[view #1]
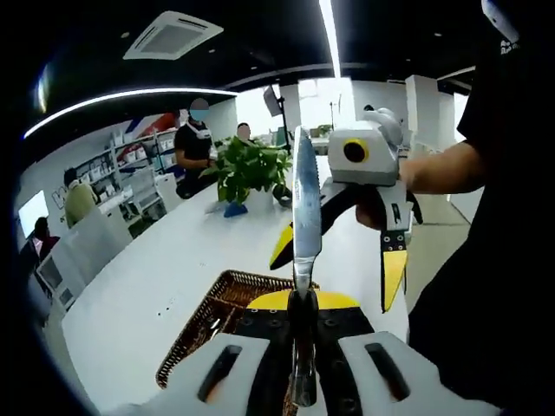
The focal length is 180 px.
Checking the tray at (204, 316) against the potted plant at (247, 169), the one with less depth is the tray.
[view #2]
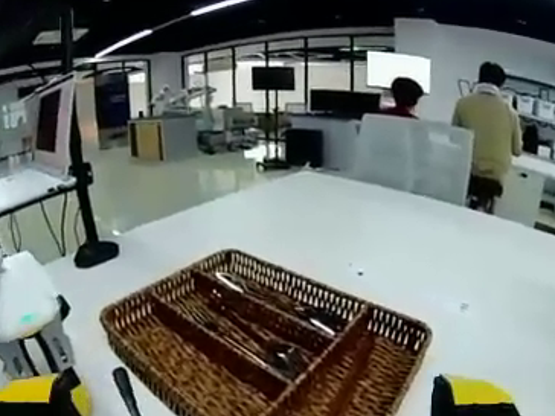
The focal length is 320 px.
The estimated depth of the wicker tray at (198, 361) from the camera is 0.35 m.
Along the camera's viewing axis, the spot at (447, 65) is 4.58 m out.
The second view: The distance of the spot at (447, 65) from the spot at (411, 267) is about 5.46 m.
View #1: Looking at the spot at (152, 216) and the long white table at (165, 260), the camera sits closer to the long white table at (165, 260).
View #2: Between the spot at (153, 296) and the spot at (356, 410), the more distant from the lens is the spot at (153, 296).
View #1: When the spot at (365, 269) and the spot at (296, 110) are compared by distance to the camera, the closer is the spot at (365, 269).
